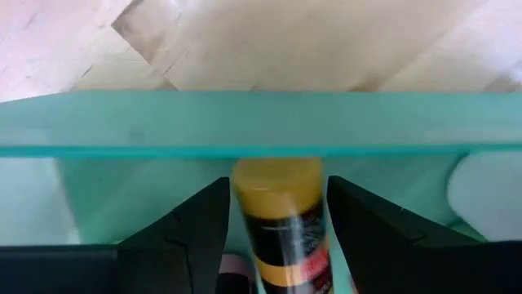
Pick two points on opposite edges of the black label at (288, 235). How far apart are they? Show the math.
Physical size ≈ 2.5 cm
Edges: (252, 243), (323, 229)
Size in pixels = √((323 − 252)² + (243 − 229)²) = 72 px
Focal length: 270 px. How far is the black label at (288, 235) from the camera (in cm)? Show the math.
Depth = focal length × physical size / size in pixels = 270 × 2.5 / 72 = 9.4 cm
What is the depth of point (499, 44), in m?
0.112
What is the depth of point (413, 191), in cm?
13.9
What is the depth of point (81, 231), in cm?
12.7
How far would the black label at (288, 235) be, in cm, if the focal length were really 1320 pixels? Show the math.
Depth = focal length × physical size / size in pixels = 1320 × 2.5 / 72 = 45.8 cm
